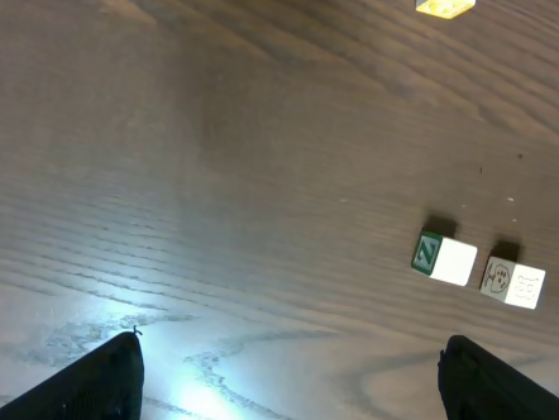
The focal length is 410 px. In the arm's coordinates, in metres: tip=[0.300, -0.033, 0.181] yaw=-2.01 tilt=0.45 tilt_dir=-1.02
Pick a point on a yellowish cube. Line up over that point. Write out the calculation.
Yellowish cube: at (436, 5)
Where the gripper would land: (218, 236)
Gap right in the picture: about 0.148 m
Gap up in the picture: about 0.161 m
Picture right, in the arm's axes = (cos(yaw), sin(yaw)) = (cos(-2.01), sin(-2.01)) = (-0.425, -0.905)
Picture up, in the arm's axes = (-sin(yaw), cos(yaw)) = (0.905, -0.425)
Move = gap right * picture right + gap up * picture up = 0.148 * (-0.425, -0.905) + 0.161 * (0.905, -0.425) = (0.083, -0.202) m
Goal = tip + move = (0.300, -0.033) + (0.083, -0.202) = (0.383, -0.235) m
Length of the move = sqrt(0.083^2 + (-0.202)^2) = 0.218 m
Lined up before moving (within 0.02 m)? 0.218 >= 0.02, so no
